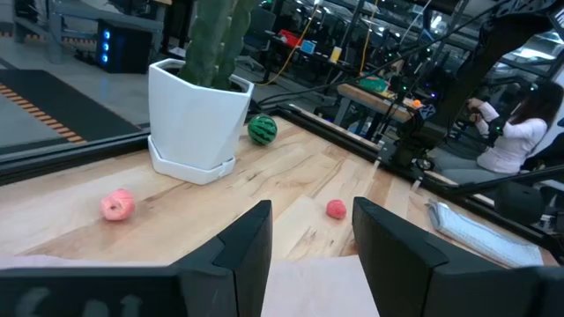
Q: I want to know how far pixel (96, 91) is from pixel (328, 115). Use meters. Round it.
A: 2.0 m
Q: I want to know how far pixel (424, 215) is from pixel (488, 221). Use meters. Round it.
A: 0.2 m
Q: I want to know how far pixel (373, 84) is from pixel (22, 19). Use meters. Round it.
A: 3.3 m
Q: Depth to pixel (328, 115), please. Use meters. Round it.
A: 2.8 m
